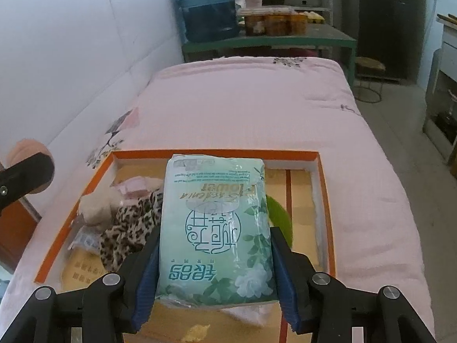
Q1. To crop this photo so the leopard-print plush stays in but the glossy tissue pack is cut off, which side should I trim from, left or right?
A1. right

Q2. In a horizontally flipped copy of this photo, which side would the leopard-print plush be on compared with the glossy tissue pack, right or left?
A2. right

